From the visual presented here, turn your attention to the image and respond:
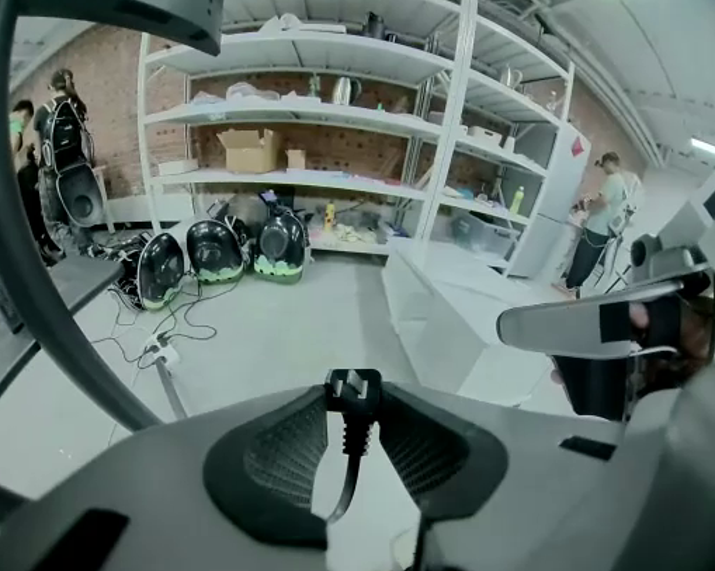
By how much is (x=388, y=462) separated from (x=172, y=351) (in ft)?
3.092

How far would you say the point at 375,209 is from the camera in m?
1.964

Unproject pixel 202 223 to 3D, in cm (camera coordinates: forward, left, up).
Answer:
(92.0, 79.2, 32.1)

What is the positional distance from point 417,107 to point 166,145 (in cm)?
227.7

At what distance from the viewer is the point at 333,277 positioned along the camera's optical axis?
142.2cm

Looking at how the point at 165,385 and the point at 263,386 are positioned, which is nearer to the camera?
the point at 165,385

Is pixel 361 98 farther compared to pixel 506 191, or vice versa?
pixel 506 191

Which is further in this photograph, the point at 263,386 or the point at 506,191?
the point at 506,191

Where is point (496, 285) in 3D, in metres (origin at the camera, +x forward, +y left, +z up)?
(0.859, -0.617, 0.000)

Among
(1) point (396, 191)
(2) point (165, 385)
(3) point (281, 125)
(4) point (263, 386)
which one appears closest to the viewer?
(2) point (165, 385)

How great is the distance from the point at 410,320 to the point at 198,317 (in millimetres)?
1100

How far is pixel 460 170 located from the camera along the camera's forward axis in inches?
71.47

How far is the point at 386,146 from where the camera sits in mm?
1669

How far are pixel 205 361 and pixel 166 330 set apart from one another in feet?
1.038

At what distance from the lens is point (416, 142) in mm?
1601

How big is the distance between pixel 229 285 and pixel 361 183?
102.6 centimetres

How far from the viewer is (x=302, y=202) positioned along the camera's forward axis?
72.87 inches

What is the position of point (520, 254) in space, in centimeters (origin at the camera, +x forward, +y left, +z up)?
(174.2, -154.0, 28.9)

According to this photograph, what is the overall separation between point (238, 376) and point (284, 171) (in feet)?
3.924

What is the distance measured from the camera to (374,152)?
5.541 feet

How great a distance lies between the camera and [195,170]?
1.202m

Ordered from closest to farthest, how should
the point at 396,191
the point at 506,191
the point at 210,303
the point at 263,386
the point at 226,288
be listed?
the point at 263,386
the point at 210,303
the point at 226,288
the point at 396,191
the point at 506,191

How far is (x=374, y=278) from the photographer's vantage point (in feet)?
4.901
